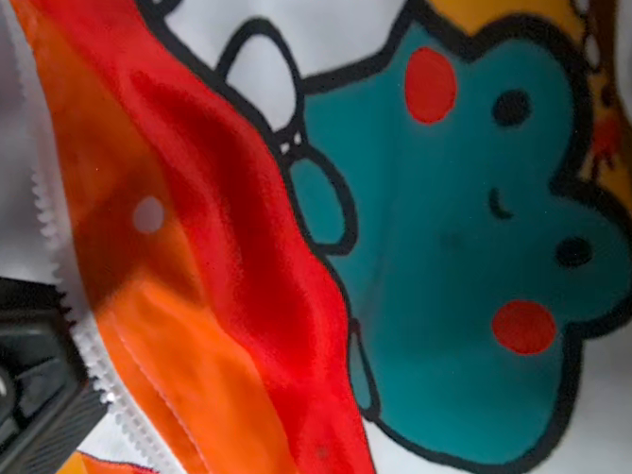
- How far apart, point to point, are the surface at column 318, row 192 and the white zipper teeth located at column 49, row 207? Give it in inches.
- Roughly 3.3 inches.
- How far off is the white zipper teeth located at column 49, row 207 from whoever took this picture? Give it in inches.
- Roughly 6.6 inches.
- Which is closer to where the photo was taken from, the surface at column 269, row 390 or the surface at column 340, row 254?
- The surface at column 340, row 254.
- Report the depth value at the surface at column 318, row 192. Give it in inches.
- Roughly 4.9 inches.
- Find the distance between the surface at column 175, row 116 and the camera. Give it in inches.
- Roughly 5.4 inches.
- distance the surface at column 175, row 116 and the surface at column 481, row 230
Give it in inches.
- Roughly 2.7 inches.
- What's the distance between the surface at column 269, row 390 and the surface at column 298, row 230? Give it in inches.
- Roughly 1.8 inches.
